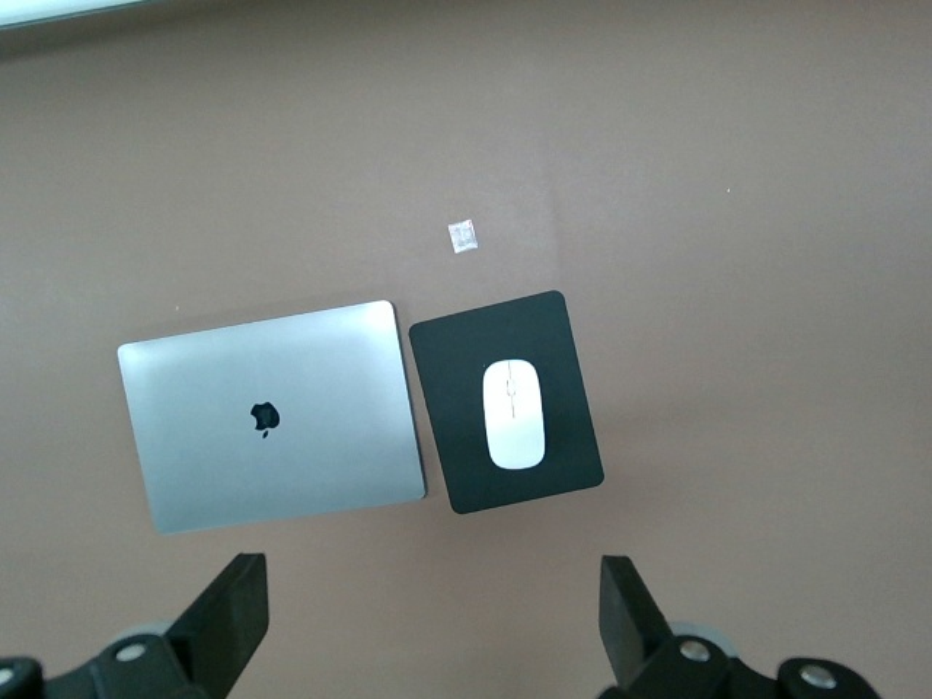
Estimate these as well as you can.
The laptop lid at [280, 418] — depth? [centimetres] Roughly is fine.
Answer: roughly 59 centimetres
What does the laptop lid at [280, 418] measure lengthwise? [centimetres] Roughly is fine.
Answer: roughly 30 centimetres
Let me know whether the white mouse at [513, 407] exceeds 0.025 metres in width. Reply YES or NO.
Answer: YES
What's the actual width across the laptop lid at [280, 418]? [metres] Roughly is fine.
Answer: roughly 0.21 metres
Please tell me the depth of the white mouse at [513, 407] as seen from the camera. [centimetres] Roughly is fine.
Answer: roughly 57 centimetres
